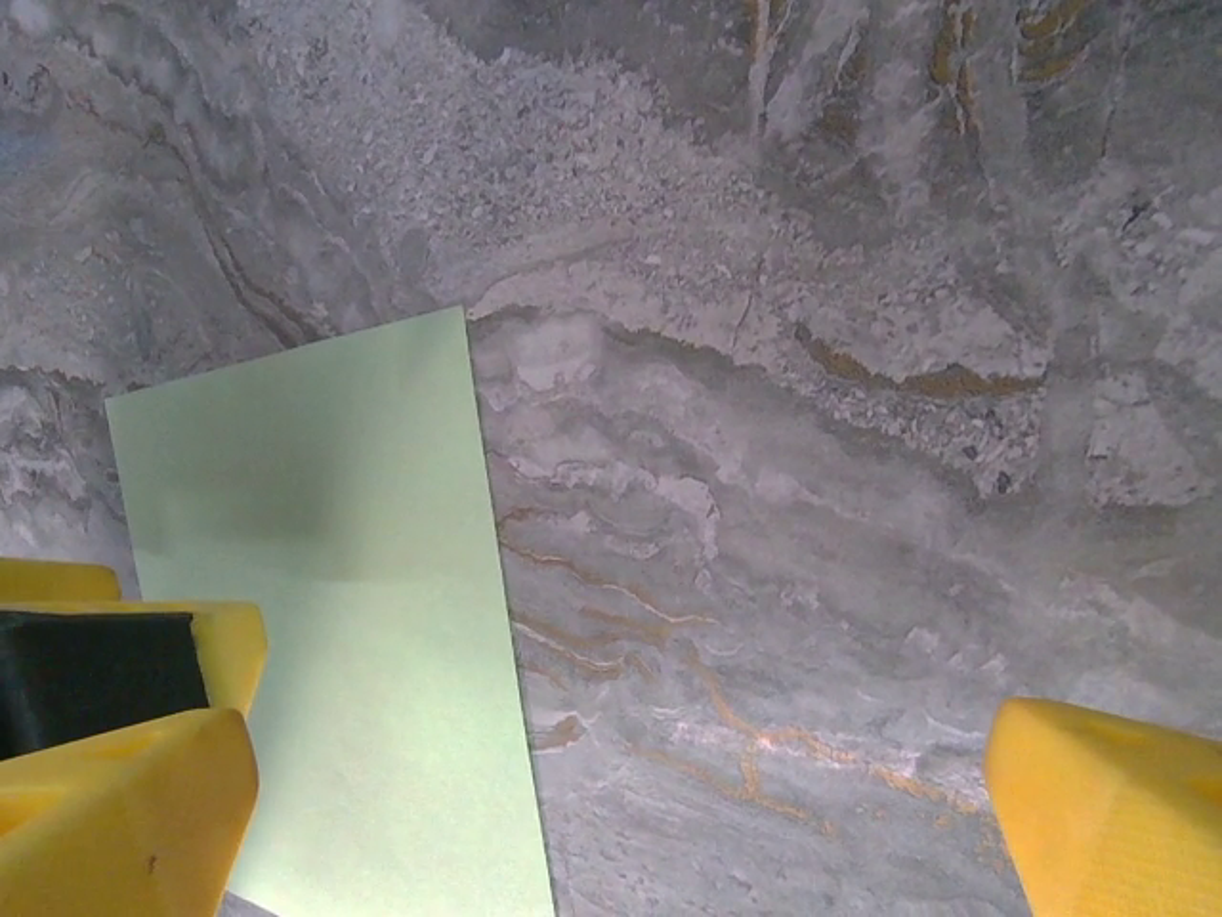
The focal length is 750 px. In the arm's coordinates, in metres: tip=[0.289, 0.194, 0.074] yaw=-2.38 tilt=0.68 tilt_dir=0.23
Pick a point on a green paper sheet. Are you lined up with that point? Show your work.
Green paper sheet: pixel (308, 482)
Where the gripper would land if lowered straight down: (799, 613)
Error right in the picture ≈ -0.150 m
Error up in the picture ≈ 0.015 m
Picture right, in the arm's axes = (cos(yaw), sin(yaw)) = (cos(-2.38), sin(-2.38)) = (-0.724, -0.690)
Picture up, in the arm's axes = (-sin(yaw), cos(yaw)) = (0.690, -0.724)
Move = error right × picture right + error up × picture up = -0.150 × (-0.724, -0.690) + 0.015 × (0.690, -0.724) = (0.119, 0.093) m
Goal = tip + move = (0.289, 0.194) + (0.119, 0.093) = (0.408, 0.287) m
Length of the move = √(0.119² + 0.093²) = 0.151 m
Lined up (within 0.02 m)? 0.151 ≥ 0.02, so no
